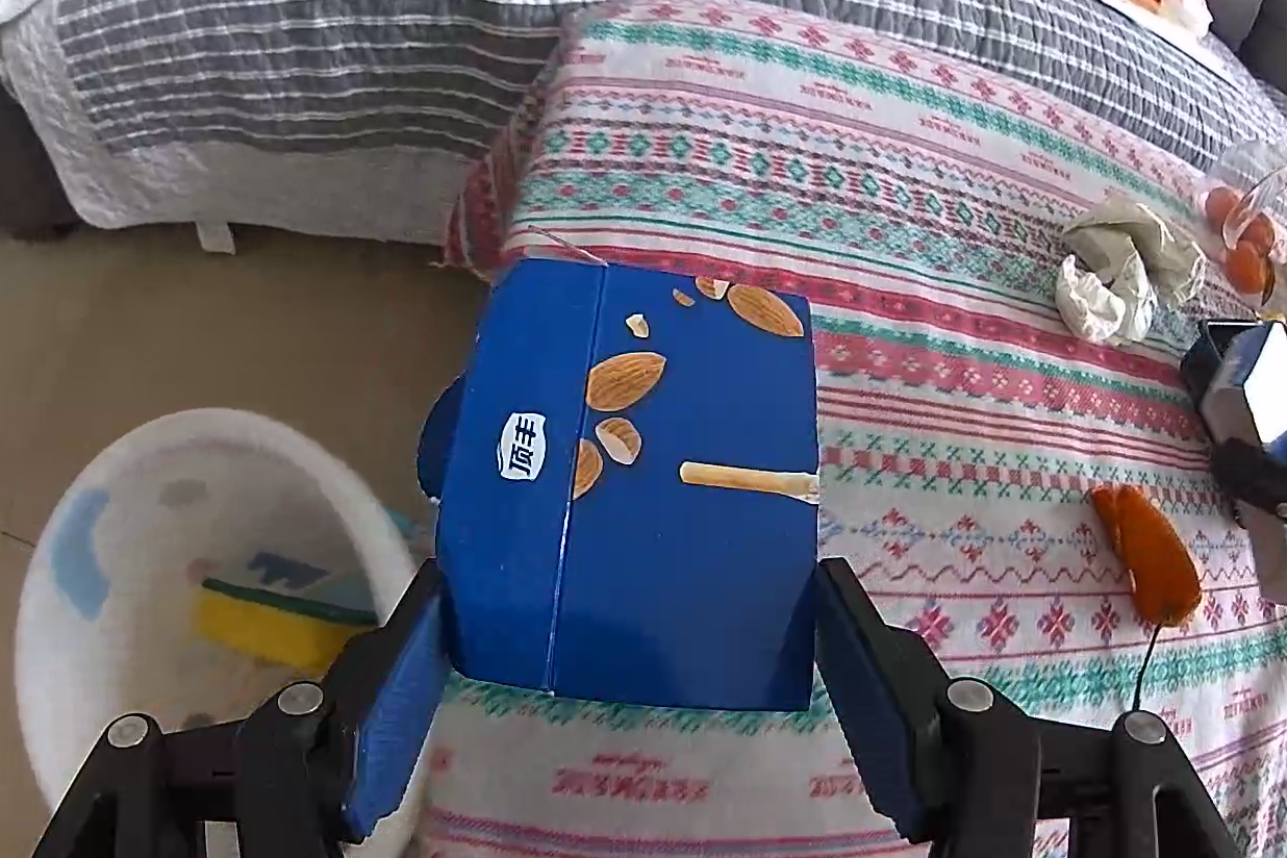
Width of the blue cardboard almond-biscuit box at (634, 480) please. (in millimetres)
71 millimetres
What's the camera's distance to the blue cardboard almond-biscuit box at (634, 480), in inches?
4.6 inches
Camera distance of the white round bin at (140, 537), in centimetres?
20.9 centimetres
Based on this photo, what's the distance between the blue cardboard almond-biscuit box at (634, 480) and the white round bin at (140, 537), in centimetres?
23.9 centimetres
